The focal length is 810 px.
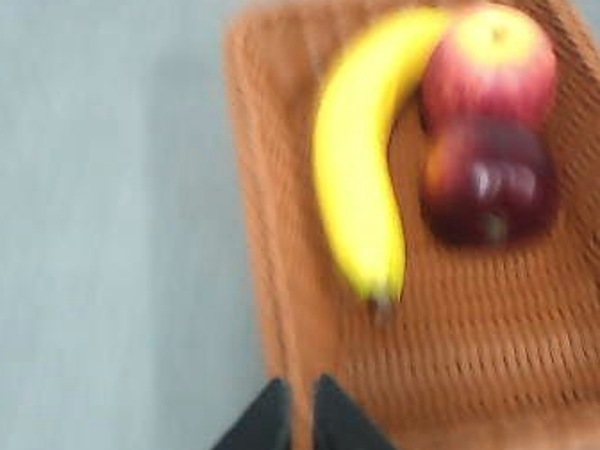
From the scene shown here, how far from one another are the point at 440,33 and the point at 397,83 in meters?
0.040

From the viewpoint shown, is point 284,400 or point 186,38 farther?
point 186,38

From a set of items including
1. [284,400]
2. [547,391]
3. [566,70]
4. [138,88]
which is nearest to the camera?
[284,400]

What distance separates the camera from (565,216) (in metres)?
0.412

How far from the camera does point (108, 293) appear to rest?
41.3 centimetres

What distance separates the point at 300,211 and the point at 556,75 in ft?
0.489

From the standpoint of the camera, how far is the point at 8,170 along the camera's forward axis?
476 millimetres

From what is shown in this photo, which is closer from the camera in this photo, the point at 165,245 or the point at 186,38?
the point at 165,245

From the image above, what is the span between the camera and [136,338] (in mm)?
395

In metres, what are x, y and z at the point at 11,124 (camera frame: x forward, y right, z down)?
(0.503, -0.179, -0.063)

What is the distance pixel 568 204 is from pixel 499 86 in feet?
0.233

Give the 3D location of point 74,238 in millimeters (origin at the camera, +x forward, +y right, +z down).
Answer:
(439, -122, 7)

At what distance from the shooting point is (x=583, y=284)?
38.8 cm

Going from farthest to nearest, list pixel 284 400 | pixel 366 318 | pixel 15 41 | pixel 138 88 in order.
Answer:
pixel 15 41 > pixel 138 88 > pixel 366 318 > pixel 284 400

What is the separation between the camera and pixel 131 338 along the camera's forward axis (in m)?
0.395

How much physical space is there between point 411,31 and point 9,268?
0.252 m

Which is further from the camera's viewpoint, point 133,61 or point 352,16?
point 133,61

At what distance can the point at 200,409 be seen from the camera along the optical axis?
367 millimetres

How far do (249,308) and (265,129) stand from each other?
0.092m

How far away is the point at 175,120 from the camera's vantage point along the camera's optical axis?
1.625 ft

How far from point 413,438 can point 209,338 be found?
109 mm

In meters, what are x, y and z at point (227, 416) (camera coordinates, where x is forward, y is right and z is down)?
(0.364, -0.032, 0.086)

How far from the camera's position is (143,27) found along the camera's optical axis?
560 millimetres
